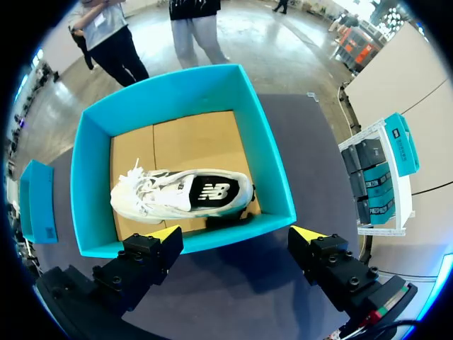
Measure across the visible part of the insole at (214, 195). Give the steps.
Physical span ≈ 4.7 cm
Opposite edges: (214, 176), (214, 207)
Span in the image = 207 − 176 = 31 px
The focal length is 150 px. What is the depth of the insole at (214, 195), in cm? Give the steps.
Distance from the camera = focal length × physical span / span in the image = 150 × 4.7 / 31 = 22.7 cm
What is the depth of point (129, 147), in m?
0.304
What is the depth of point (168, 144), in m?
0.322
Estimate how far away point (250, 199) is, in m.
0.214
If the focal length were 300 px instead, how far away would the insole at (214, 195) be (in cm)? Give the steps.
Distance from the camera = focal length × physical span / span in the image = 300 × 4.7 / 31 = 45.5 cm
